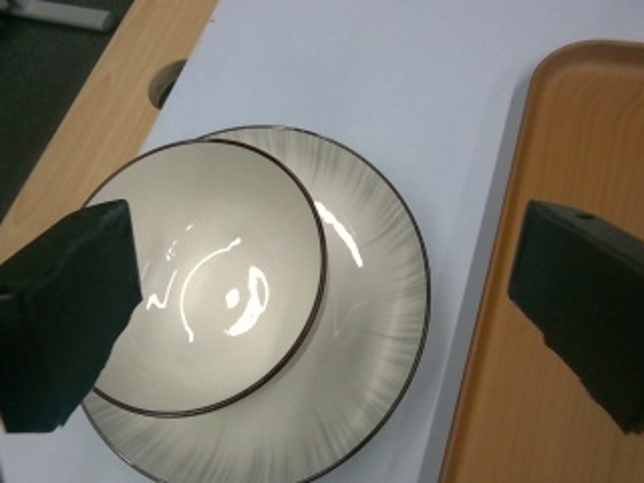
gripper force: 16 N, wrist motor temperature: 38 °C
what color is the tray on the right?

brown, like wood

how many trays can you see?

just one

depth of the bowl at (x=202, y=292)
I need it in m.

0.238 metres

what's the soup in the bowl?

there's no soup, the bowl is empty.

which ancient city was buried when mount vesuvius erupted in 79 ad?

pompeii was buried by the eruption, along with nearby towns like herculaneum.

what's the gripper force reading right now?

16 N

